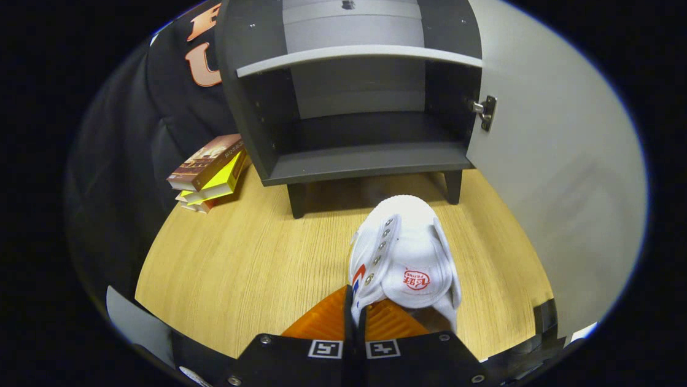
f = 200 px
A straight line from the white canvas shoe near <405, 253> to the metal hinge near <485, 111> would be 23.7 centimetres long.
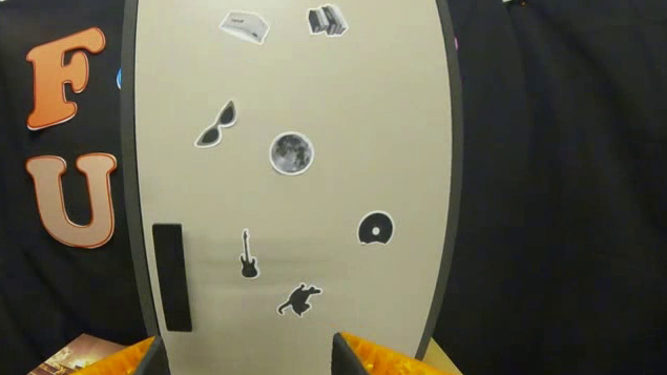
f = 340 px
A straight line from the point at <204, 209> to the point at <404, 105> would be 24.4 centimetres long.
